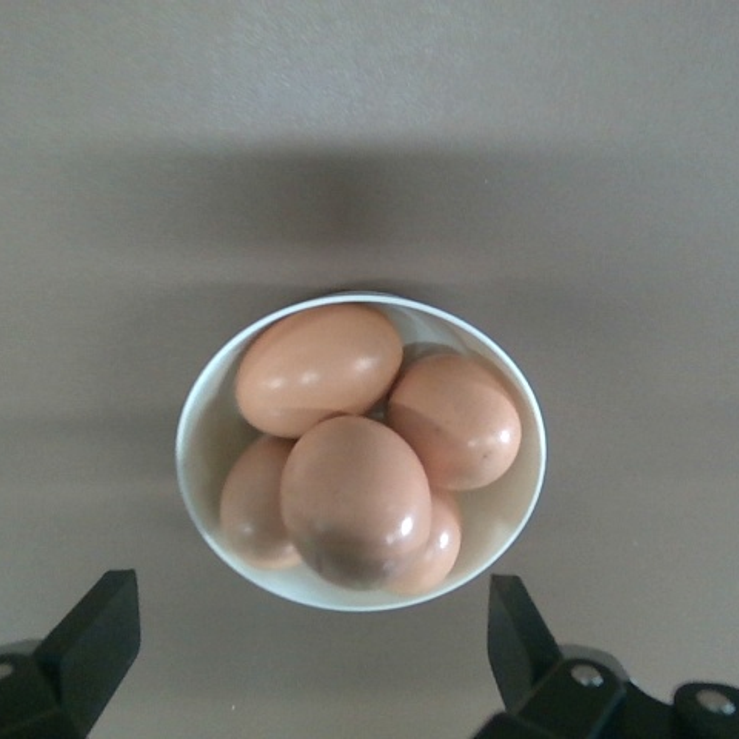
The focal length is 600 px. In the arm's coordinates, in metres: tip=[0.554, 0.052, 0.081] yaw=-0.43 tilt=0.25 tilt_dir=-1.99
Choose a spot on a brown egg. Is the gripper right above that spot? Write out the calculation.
Brown egg: pixel (327, 361)
Spot straight below the gripper: (321, 565)
Error right in the image ≈ 0.002 m
Error up in the image ≈ 0.049 m
Image right, in the arm's axes = (cos(yaw), sin(yaw)) = (cos(-0.43), sin(-0.43)) = (0.909, -0.417)
Image up, in the arm's axes = (-sin(yaw), cos(yaw)) = (0.417, 0.909)
Move = error right × image right + error up × image up = 0.002 × (0.909, -0.417) + 0.049 × (0.417, 0.909) = (0.022, 0.044) m
New position = tip + move = (0.554, 0.052) + (0.022, 0.044) = (0.576, 0.096) m
Length of the move = √(0.022² + 0.044²) = 0.049 m
Lined up (within 0.02 m)? 0.049 ≥ 0.02, so no
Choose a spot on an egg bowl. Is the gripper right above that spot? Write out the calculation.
Egg bowl: pixel (213, 431)
Spot straight below the gripper: (321, 565)
Error right in the image ≈ -0.039 m
Error up in the image ≈ 0.021 m
Image right, in the arm's axes = (cos(yaw), sin(yaw)) = (cos(-0.43), sin(-0.43)) = (0.909, -0.417)
Image up, in the arm's axes = (-sin(yaw), cos(yaw)) = (0.417, 0.909)
Move = error right × image right + error up × image up = -0.039 × (0.909, -0.417) + 0.021 × (0.417, 0.909) = (-0.027, 0.035) m
New position = tip + move = (0.554, 0.052) + (-0.027, 0.035) = (0.527, 0.087) m
Length of the move = √((-0.027)² + 0.035²) = 0.044 m
Lined up (within 0.02 m)? 0.044 ≥ 0.02, so no
